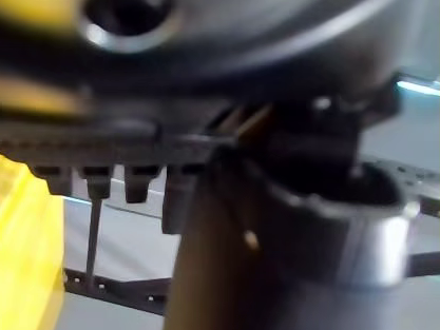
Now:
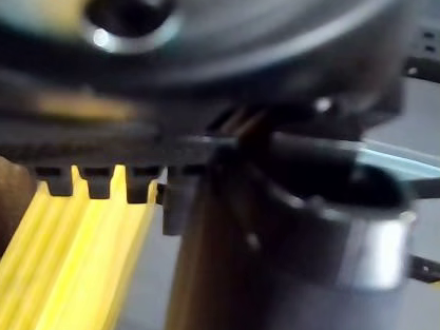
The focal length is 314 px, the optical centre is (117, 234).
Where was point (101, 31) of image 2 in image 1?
moved
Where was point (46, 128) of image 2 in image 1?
on the gripper
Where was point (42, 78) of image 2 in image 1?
on the gripper
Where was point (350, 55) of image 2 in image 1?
on the gripper
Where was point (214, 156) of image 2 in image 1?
on the gripper
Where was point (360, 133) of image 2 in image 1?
on the gripper
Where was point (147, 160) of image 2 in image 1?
on the gripper
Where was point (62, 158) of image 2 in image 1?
on the gripper
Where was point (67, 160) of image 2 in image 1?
on the gripper
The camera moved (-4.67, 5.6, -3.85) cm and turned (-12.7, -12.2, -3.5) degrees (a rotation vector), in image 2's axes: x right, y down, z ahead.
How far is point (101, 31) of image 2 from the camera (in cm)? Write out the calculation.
In image 1: it moved, so can't triangulate
Estimated depth ≈ 4.2 cm
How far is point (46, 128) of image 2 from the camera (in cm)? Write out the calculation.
In image 1: it moves with the camera, so can't triangulate
Estimated depth ≈ 5.2 cm
